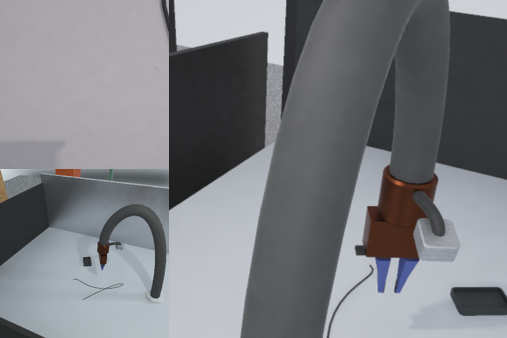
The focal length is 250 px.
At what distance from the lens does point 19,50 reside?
0.23m

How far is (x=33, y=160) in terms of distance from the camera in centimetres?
25.8

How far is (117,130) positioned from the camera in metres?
0.24

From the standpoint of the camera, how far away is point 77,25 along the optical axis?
0.22m

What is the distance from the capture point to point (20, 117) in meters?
0.25

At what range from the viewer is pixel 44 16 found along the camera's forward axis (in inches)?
8.76

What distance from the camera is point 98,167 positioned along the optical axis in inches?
10.02

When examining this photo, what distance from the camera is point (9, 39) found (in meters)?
0.23
